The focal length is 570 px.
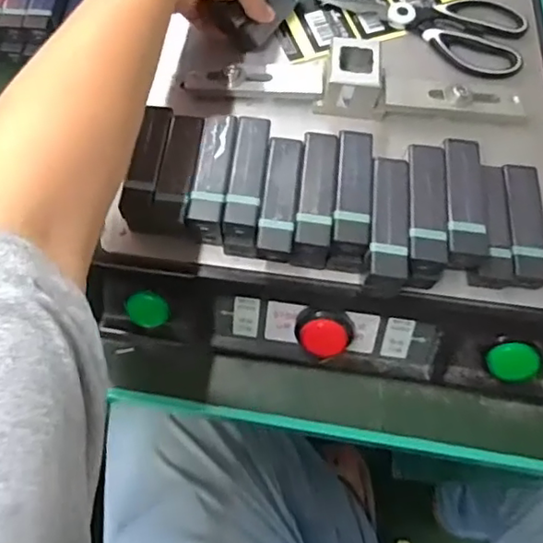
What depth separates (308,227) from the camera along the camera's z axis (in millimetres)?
409

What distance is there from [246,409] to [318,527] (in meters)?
0.345

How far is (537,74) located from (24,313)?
48.4 centimetres

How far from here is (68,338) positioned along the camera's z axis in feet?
0.793

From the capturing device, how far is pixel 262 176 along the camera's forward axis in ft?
1.374

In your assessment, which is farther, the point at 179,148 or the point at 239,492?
the point at 239,492

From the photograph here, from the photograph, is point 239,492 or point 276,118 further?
point 239,492

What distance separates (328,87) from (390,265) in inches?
6.27

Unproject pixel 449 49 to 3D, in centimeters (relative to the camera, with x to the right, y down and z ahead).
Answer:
(16.3, -20.6, 51.6)

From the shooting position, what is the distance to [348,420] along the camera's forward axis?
508mm

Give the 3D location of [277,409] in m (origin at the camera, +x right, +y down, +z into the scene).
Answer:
(0.002, 0.105, 0.505)

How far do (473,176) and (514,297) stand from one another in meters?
0.094

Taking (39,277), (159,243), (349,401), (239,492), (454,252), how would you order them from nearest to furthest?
(39,277) → (454,252) → (159,243) → (349,401) → (239,492)

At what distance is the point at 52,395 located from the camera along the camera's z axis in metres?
0.216

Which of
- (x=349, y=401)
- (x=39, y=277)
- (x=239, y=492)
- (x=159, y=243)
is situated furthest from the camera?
(x=239, y=492)

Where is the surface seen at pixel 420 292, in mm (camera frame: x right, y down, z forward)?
(108, 10, 451)

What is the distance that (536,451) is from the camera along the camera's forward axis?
1.676 ft

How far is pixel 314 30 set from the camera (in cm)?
52.2

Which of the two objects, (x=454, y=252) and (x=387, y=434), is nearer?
(x=454, y=252)

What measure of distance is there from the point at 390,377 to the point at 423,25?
1.037ft

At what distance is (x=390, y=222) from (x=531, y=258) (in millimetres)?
106

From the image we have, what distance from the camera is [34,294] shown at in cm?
23.2

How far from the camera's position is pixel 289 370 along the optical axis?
1.672 feet
